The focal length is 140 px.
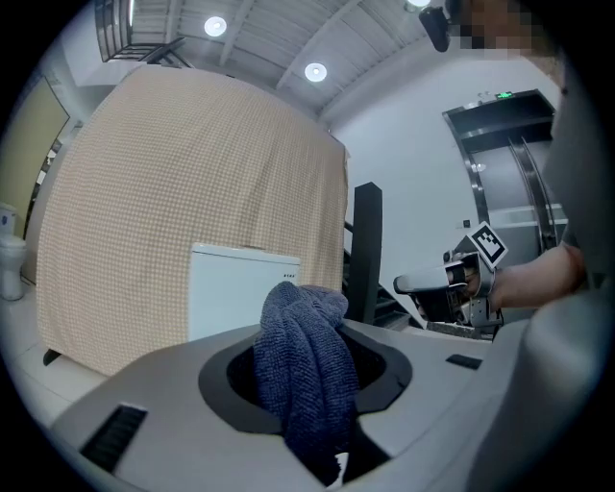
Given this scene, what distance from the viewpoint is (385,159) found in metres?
1.963

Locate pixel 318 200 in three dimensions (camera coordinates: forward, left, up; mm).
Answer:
(944, -70, 294)

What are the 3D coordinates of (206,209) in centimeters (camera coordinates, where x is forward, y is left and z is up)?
(53.9, 43.7, 14.8)

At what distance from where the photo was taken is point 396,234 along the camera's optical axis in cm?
178.6

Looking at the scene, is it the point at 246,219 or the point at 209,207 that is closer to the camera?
the point at 209,207

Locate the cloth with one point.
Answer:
(306, 370)

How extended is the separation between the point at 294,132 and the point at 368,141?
2083 millimetres

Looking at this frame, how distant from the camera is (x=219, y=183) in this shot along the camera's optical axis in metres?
0.584

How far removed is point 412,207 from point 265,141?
74.24 inches

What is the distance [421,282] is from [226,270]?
1.452 feet

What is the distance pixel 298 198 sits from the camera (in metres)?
0.846

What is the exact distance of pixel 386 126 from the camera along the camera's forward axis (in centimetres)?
197.0

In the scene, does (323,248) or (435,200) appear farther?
(435,200)

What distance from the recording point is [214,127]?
57.5 cm

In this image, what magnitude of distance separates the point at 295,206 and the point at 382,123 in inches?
107.60

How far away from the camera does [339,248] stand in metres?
1.001

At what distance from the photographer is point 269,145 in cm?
76.8

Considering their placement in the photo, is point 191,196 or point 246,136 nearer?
point 191,196

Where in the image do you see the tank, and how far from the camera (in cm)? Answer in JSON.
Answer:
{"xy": [236, 294], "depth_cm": 38.4}
